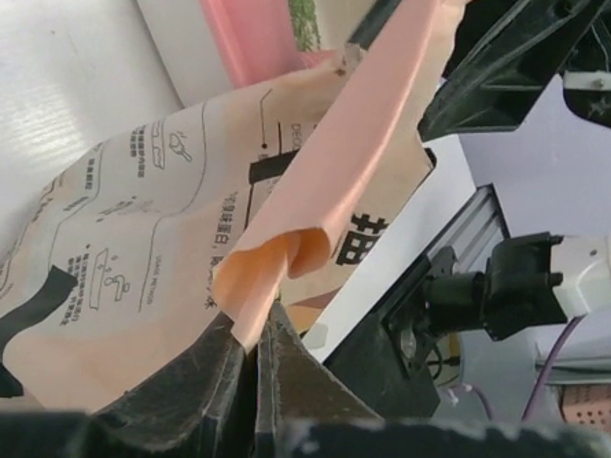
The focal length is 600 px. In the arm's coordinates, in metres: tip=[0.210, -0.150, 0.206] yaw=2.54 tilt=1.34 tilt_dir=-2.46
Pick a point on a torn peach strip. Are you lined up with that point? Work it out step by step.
Torn peach strip: at (286, 244)
Where the gripper would land if lowered vertically: (97, 335)
Gap right in the picture: about -0.006 m (as if seen from straight overhead; perspective puts the point's pixel right of the landing spot)
Gap up in the picture: about 0.013 m
Picture right, in the arm's axes = (cos(yaw), sin(yaw)) = (cos(2.54), sin(2.54)) = (-0.824, 0.566)
Picture up, in the arm's axes = (-sin(yaw), cos(yaw)) = (-0.566, -0.824)
Move = gap right * picture right + gap up * picture up = -0.006 * (-0.824, 0.566) + 0.013 * (-0.566, -0.824) = (-0.002, -0.014) m
New position = tip + move = (0.210, -0.150) + (-0.002, -0.014) = (0.208, -0.164) m
Length of the move = sqrt((-0.002)^2 + (-0.014)^2) = 0.014 m
Lined up (within 0.02 m)? 0.014 < 0.02, so yes
